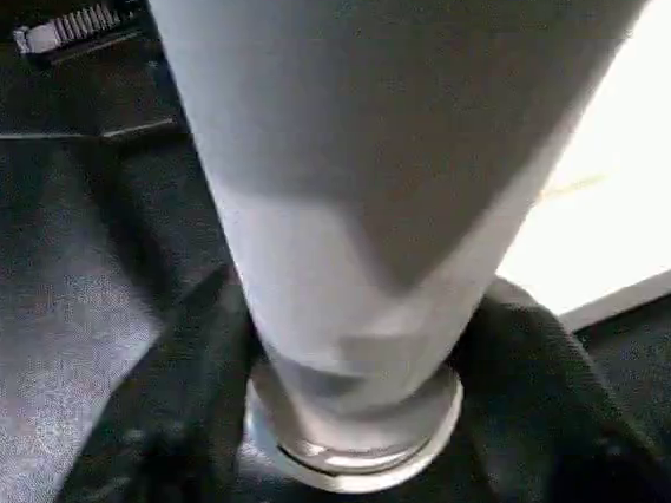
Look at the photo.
further back: the point at (657, 381) or the point at (111, 70):
The point at (111, 70).
the point at (133, 73) range from camera:
22.7cm.
the point at (182, 282) distance to camera:
17.3cm.
the point at (468, 485) camera depth:
14.2cm.
3D dist the point at (111, 70) to the point at (205, 221):
10.7cm.
